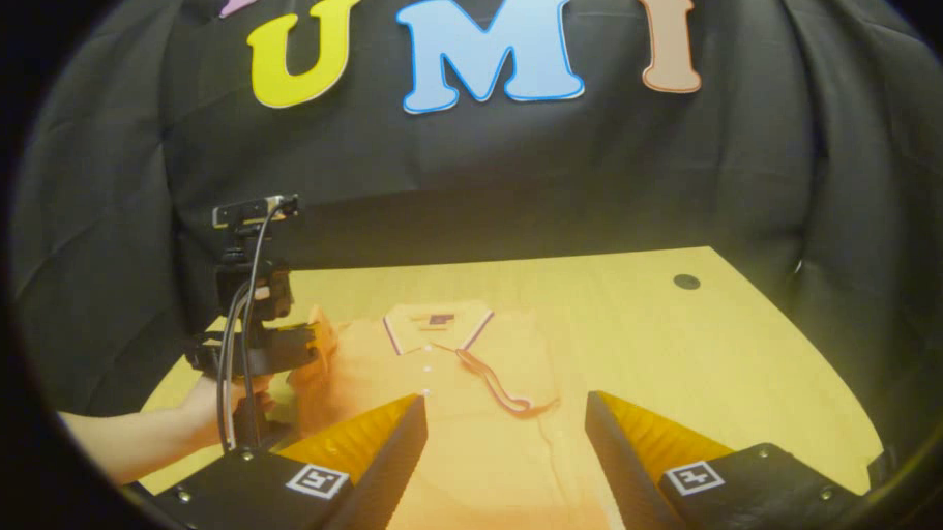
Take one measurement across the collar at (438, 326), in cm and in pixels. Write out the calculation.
True size ≈ 15.5 cm
Endpoints: (386, 330), (486, 324)
Size in the image = √((486 - 386)² + (330 - 324)²) = 100 px
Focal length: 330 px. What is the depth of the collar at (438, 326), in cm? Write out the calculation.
Distance from the camera = focal length · true size / size in the image = 330 · 15.5 / 100 = 51.1 cm
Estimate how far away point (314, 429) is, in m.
0.30
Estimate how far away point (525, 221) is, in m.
0.66
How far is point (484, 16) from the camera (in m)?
0.47
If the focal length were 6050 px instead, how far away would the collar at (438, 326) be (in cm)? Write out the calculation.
Distance from the camera = focal length · true size / size in the image = 6050 · 15.5 / 100 = 937.8 cm
